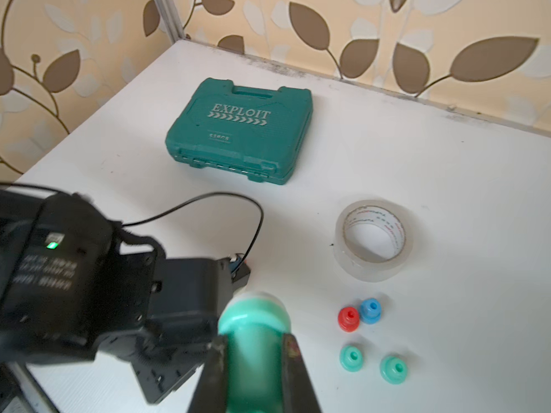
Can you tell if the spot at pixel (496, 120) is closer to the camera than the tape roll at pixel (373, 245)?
No.
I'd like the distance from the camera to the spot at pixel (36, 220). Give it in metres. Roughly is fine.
Maybe 0.15 m.
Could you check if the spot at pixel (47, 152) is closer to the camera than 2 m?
Yes.
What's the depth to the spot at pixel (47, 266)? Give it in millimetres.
It's about 145 mm away.
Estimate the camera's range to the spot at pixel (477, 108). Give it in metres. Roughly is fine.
I'd estimate 0.55 m.
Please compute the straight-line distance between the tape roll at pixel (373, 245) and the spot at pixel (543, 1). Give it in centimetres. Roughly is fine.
Close to 39 cm.
